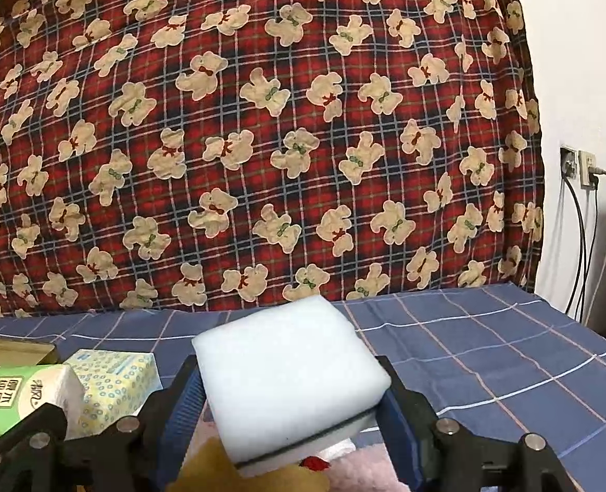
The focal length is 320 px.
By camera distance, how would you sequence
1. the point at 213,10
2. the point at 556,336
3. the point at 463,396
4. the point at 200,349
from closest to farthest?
the point at 200,349, the point at 463,396, the point at 556,336, the point at 213,10

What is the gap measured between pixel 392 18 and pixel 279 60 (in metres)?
0.223

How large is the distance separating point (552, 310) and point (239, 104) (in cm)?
57.8

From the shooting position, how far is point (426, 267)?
0.524m

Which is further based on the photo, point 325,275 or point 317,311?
point 325,275

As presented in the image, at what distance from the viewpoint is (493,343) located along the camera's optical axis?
33.5cm

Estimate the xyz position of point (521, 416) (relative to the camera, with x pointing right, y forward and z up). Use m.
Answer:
(0.195, 0.202, -0.141)

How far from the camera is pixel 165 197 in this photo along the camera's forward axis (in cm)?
43.1

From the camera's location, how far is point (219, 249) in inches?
18.38

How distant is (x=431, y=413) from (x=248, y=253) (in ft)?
1.386

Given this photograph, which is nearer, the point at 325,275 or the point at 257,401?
the point at 257,401

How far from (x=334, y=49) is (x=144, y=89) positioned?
290 mm

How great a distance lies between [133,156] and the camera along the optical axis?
1.328 ft

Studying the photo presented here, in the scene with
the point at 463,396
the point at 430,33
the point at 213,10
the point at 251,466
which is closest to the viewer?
the point at 251,466

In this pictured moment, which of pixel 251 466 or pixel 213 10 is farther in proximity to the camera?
pixel 213 10

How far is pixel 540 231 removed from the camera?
505 mm

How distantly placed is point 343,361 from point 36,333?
0.532 m

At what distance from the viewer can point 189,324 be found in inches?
16.52

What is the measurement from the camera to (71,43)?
0.359 m

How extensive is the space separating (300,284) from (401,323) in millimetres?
173

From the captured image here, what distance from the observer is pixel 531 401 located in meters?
0.217

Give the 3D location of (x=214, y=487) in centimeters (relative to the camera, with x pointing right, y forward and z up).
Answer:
(-3.5, 9.8, -9.6)

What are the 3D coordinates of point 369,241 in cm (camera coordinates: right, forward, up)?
(10.7, 50.3, 0.8)
